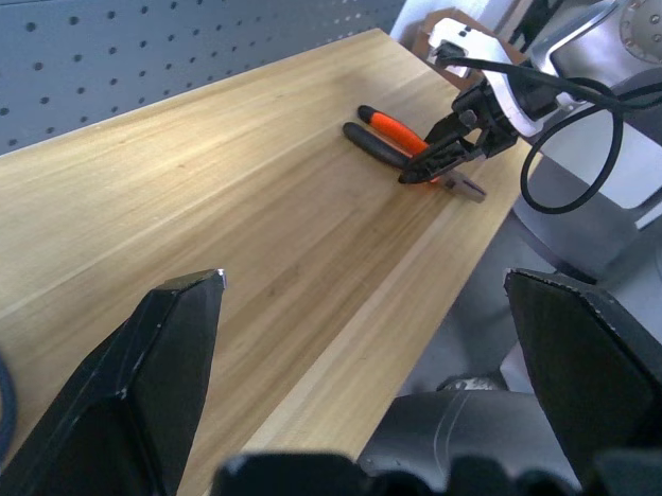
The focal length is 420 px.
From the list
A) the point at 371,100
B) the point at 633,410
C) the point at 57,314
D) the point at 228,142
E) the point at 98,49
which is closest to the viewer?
the point at 633,410

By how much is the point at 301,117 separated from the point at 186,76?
0.11 metres

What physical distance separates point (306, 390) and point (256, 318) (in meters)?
0.05

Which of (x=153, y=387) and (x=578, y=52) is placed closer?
(x=153, y=387)

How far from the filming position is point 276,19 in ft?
1.34

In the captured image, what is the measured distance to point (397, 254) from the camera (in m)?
0.34

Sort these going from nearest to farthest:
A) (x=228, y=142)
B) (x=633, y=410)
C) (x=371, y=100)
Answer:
(x=633, y=410) < (x=228, y=142) < (x=371, y=100)

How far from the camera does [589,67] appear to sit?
11.78 inches

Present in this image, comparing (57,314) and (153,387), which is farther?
(57,314)

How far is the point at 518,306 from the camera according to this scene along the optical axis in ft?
0.33

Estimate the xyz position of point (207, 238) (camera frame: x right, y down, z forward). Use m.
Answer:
(-0.084, -0.006, 0.286)

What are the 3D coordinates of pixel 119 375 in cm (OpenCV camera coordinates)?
(-3.2, 1.9, 6.2)

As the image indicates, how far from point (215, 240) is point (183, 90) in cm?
15.8

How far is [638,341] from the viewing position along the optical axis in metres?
0.07

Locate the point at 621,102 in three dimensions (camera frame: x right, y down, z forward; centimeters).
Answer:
(20.5, -10.3, 29.3)

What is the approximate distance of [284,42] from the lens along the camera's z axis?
0.44m

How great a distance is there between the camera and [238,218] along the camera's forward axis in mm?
304

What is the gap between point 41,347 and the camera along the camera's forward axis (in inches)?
8.57

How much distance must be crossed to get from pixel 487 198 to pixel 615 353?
0.39 m

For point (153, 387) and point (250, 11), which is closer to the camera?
point (153, 387)

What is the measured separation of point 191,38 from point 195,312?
324mm

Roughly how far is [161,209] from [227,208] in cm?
4.5

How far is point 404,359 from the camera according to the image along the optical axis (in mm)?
289
